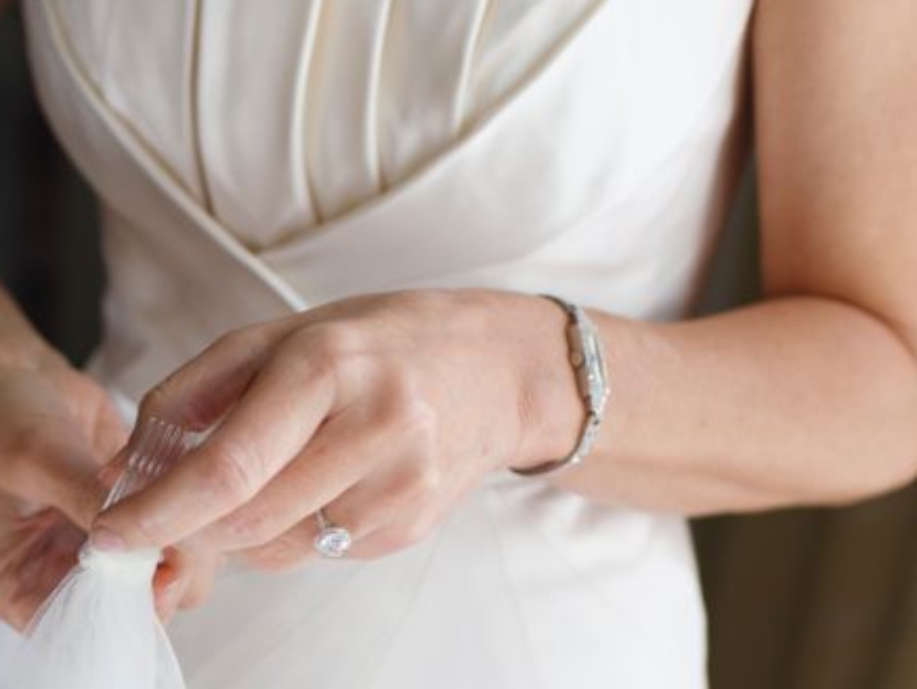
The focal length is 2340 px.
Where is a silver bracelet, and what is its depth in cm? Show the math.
Pixel: (586, 385)
Edge pixels: (569, 467), (584, 307)
Size in the image = √((584 - 569)² + (467 - 307)²) = 161 px
Physical size ≈ 5.7 cm
Distance from the camera = focal length × physical size / size in the image = 2340 × 5.7 / 161 = 82.8 cm
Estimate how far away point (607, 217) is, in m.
0.91
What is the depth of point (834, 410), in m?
0.89
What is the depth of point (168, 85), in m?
0.93
